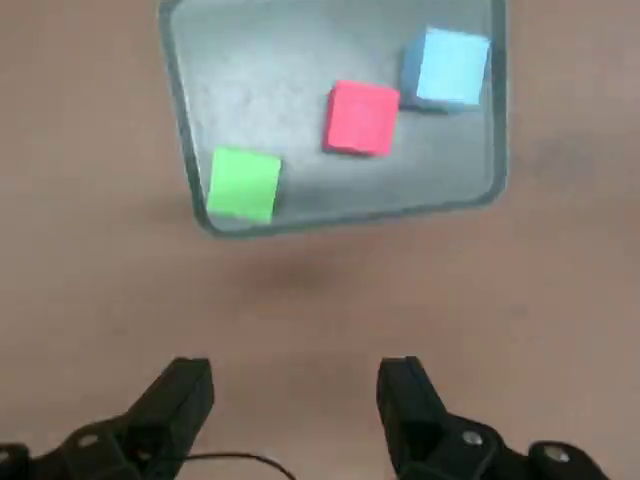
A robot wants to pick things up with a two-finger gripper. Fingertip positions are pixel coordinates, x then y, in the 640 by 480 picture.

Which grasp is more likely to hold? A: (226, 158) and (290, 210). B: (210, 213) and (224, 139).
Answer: B

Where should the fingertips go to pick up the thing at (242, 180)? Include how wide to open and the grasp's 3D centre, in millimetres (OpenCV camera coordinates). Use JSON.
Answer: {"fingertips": [[204, 175], [286, 190]], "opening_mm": 82, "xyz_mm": [-77, -61, 385]}

